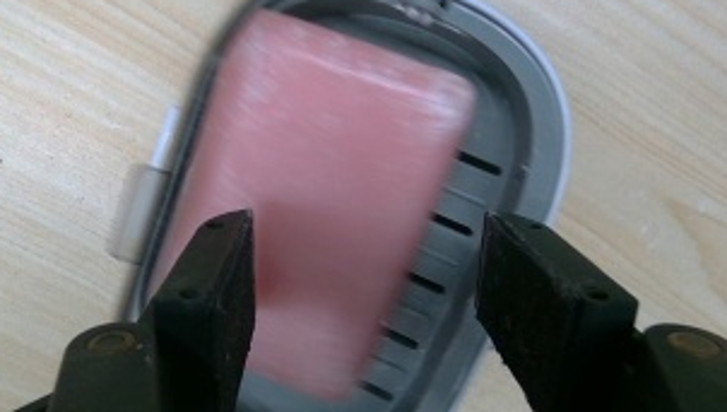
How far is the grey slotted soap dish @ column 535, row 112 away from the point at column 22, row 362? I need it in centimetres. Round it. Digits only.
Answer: 19
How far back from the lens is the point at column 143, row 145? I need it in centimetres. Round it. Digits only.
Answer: 16
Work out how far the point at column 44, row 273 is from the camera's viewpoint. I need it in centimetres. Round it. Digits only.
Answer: 17
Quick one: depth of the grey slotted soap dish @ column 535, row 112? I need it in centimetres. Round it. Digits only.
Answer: 15
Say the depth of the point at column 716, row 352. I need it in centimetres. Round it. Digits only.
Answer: 7
